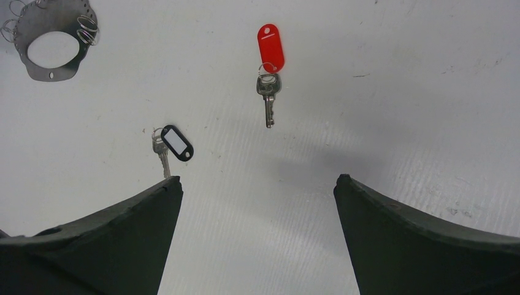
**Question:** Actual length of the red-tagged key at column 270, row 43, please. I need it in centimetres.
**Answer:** 4.9 cm or so.

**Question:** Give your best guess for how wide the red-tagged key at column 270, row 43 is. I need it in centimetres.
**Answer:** Close to 2.1 cm.

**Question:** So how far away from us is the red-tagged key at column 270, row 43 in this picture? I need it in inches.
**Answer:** Somewhere near 10.1 in.

